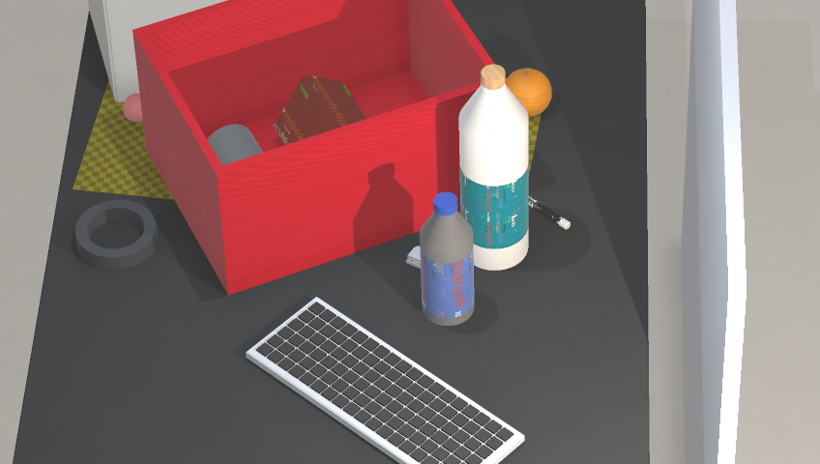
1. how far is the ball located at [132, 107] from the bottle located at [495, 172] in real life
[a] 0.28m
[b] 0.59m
[b] 0.59m
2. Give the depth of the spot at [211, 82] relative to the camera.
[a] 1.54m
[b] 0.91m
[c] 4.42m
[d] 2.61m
[c] 4.42m
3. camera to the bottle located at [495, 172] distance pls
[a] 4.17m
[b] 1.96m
[a] 4.17m
